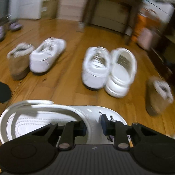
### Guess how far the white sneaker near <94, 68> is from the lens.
It's about 32.5 cm away.

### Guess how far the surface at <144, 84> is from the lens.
It's about 43.6 cm away.

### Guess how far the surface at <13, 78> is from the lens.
It's about 30.7 cm away.

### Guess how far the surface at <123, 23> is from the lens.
It's about 95.5 cm away.

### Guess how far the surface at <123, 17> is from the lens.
It's about 89.9 cm away.

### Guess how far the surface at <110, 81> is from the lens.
It's about 34.2 cm away.

